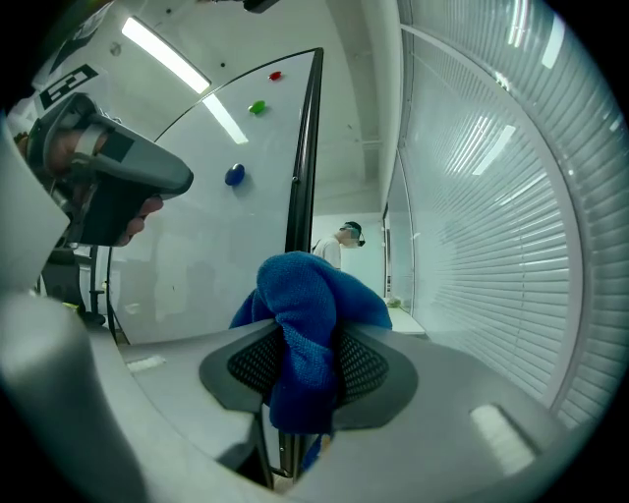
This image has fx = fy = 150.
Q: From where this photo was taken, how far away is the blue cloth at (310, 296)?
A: 8.7 centimetres
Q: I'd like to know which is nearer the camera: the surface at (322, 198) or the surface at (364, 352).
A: The surface at (364, 352)
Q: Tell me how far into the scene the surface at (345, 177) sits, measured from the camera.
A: 273.6 centimetres
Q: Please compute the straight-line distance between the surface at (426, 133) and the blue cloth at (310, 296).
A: 98.2 centimetres
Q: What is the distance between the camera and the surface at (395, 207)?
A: 161.7 centimetres
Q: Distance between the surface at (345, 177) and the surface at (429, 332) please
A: 280.1 centimetres
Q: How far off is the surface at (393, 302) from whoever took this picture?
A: 113.2 centimetres
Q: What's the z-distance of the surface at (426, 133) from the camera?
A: 55.3 centimetres
